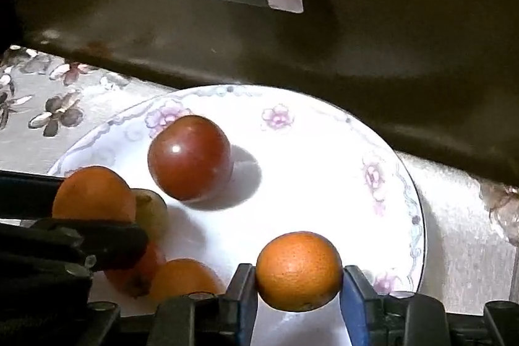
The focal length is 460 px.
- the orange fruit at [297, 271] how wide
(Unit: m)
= 0.026
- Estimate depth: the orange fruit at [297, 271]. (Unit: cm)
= 13.0
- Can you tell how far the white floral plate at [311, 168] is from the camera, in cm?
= 23.3
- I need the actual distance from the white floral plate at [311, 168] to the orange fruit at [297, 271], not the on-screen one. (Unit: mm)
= 108
